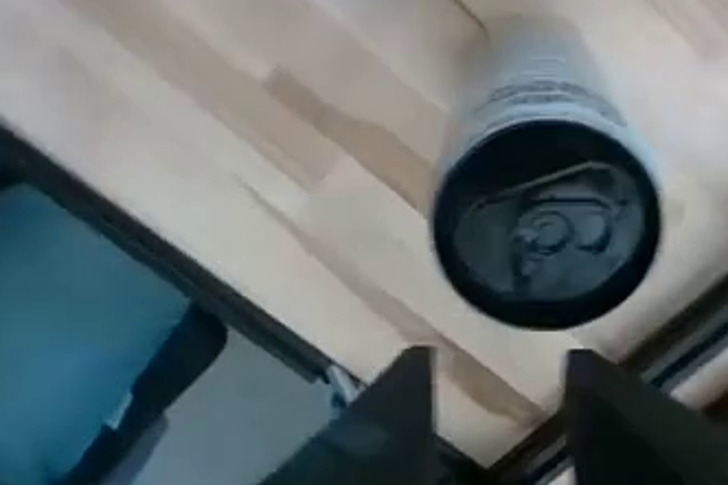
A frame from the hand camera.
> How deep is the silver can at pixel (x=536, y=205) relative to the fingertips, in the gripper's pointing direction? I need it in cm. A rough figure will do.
7 cm from the fingertips.
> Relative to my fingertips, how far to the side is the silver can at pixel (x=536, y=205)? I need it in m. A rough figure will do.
0.01 m to the right, approximately.
